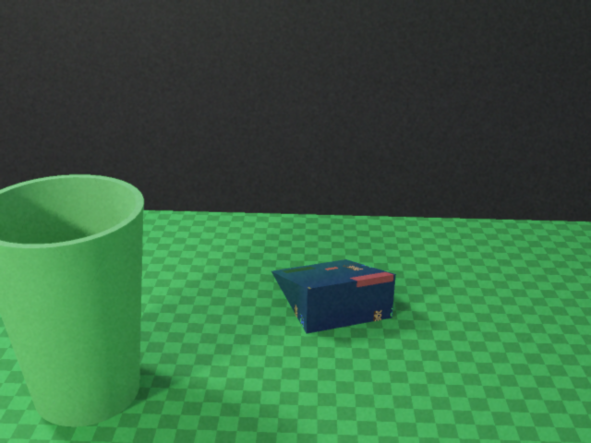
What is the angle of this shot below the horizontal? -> approximately 27 deg
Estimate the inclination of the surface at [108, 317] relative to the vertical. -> approximately 6 deg
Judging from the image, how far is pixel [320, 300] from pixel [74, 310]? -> approximately 5.4 inches
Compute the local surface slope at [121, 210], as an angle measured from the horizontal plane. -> approximately 84 deg
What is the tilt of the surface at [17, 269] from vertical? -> approximately 6 deg
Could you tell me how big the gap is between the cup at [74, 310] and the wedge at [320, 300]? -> approximately 3.4 inches
